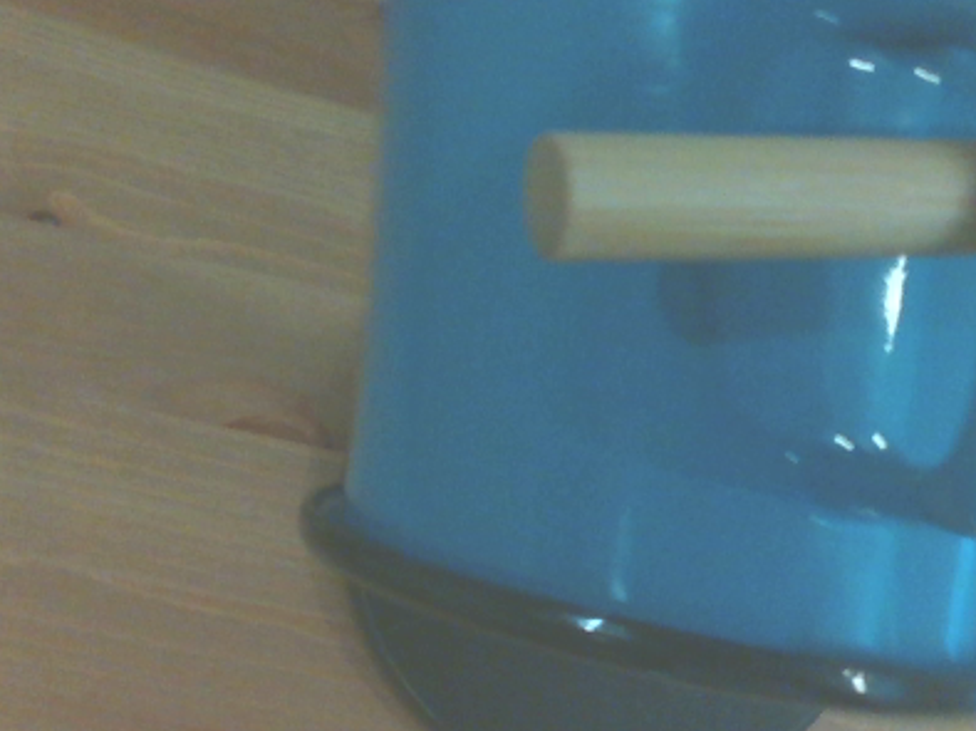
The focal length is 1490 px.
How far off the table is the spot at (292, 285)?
It's 0.0 cm up.

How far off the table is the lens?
It's 41.8 cm up.

